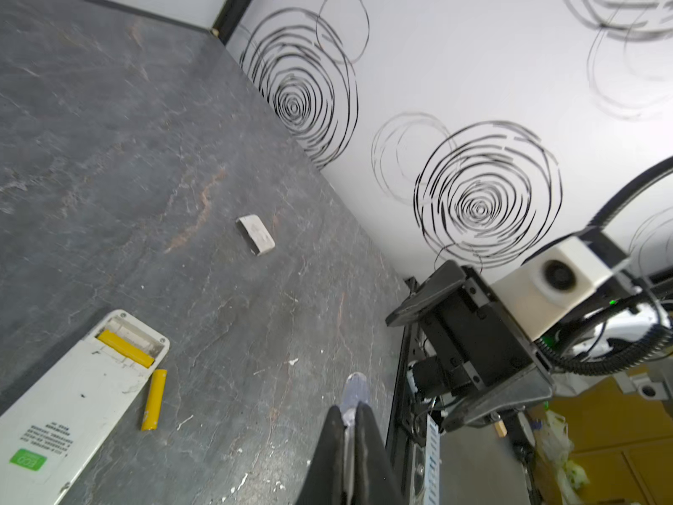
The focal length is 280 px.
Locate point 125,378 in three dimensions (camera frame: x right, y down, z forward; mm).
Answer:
(-162, 91, 224)

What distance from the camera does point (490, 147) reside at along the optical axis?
597 millimetres

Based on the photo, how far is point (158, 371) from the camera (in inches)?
9.78

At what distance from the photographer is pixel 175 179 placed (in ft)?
1.207

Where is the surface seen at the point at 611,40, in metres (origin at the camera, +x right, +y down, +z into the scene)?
(0.483, -0.347, 0.476)

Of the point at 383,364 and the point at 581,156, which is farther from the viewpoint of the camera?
the point at 581,156

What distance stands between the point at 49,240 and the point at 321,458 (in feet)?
0.987

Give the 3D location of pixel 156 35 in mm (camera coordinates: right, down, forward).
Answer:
(-293, -331, 481)

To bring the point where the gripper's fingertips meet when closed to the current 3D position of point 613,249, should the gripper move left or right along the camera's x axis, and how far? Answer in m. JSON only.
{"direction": "right", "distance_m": 0.165}

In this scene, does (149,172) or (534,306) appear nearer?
(534,306)

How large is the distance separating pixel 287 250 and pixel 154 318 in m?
0.215

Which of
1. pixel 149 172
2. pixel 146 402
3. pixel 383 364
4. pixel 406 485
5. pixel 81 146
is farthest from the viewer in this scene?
pixel 383 364

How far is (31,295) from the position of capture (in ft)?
0.734

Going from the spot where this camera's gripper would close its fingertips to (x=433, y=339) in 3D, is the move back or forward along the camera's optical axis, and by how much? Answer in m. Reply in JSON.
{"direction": "forward", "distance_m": 0.158}

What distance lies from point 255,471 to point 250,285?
18.9 cm

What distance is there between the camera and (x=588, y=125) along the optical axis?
530mm

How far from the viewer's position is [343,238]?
0.604 meters

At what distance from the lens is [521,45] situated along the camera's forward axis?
51.7 cm

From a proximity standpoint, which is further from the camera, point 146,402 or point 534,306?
point 146,402

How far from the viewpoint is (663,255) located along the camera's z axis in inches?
22.56

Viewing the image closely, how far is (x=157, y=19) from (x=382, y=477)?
28.48 inches

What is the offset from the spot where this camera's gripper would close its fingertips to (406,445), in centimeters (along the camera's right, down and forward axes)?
(10.6, 23.0, 33.8)

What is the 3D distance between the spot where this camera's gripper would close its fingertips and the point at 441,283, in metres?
0.147

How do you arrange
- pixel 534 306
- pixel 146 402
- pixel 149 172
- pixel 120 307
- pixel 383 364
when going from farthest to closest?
pixel 383 364 → pixel 149 172 → pixel 120 307 → pixel 146 402 → pixel 534 306

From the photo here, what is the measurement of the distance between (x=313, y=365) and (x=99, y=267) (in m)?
0.252

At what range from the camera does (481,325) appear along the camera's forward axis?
22.3cm

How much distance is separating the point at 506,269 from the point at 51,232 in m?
0.802
